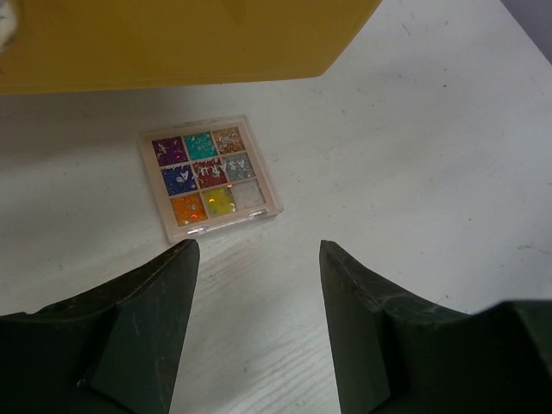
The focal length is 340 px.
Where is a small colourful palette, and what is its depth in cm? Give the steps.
Pixel: (211, 185)
Edges: (153, 189), (262, 160)
Apparent span = sqrt((262 - 153)**2 + (189 - 160)**2) = 113 px
Actual span ~ 7.2 cm
Depth = focal length * actual span / apparent span = 340 * 7.2 / 113 = 21.7 cm
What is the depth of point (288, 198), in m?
0.225
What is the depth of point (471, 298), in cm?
24.6
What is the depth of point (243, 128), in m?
0.230
